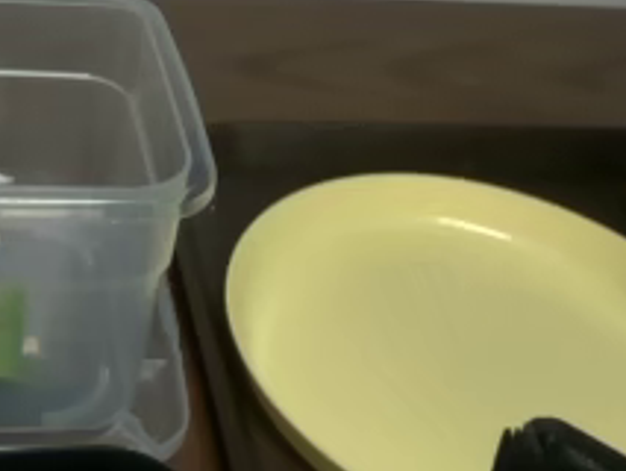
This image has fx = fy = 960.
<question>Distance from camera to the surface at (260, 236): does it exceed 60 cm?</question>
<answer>No.</answer>
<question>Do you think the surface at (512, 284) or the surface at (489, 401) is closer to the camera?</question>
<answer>The surface at (489, 401).</answer>
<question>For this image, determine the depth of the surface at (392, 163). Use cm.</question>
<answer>46.0 cm.</answer>
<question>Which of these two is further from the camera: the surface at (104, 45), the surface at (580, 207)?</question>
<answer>The surface at (580, 207).</answer>
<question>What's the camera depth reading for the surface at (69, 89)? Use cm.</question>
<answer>35.2 cm.</answer>
